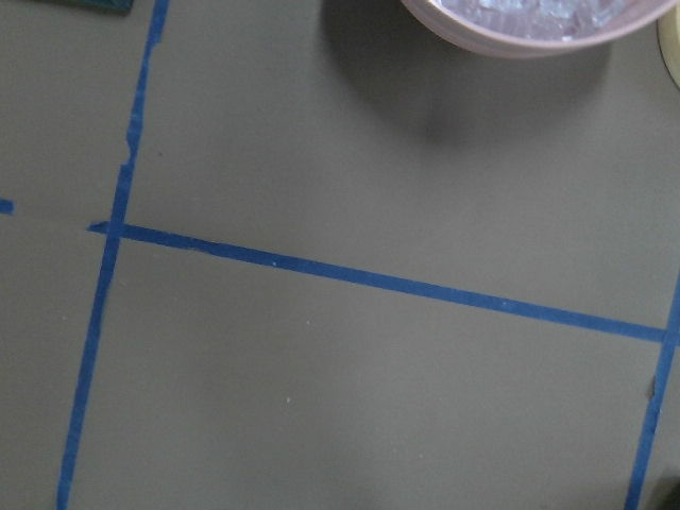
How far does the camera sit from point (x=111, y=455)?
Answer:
34.4 centimeters
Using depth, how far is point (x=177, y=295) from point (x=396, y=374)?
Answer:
16.2 centimeters
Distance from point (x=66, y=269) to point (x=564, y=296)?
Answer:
34.7 centimeters
